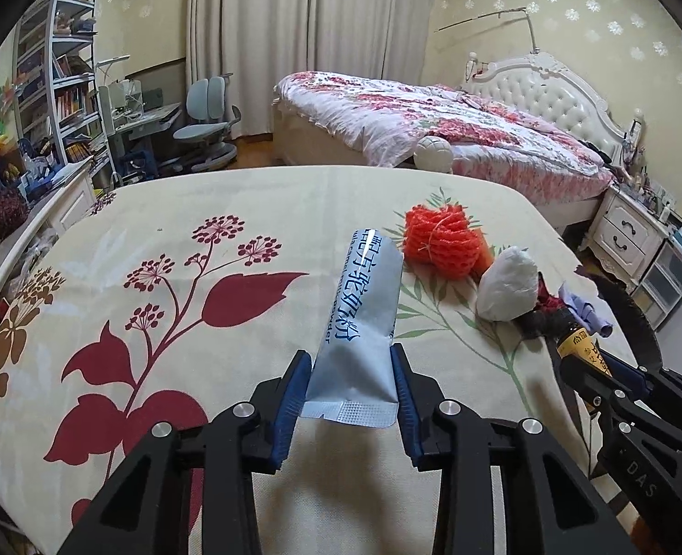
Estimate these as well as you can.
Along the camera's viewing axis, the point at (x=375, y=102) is 905 millimetres out.
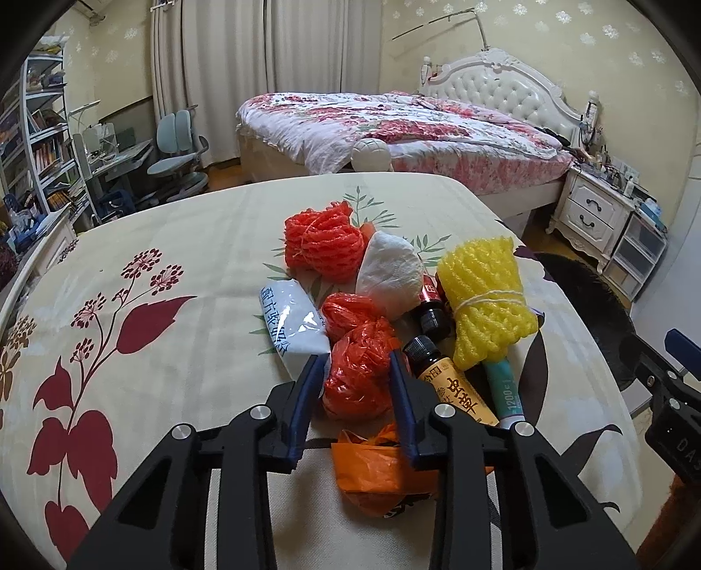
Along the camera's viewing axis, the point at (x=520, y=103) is 1463 millimetres out.
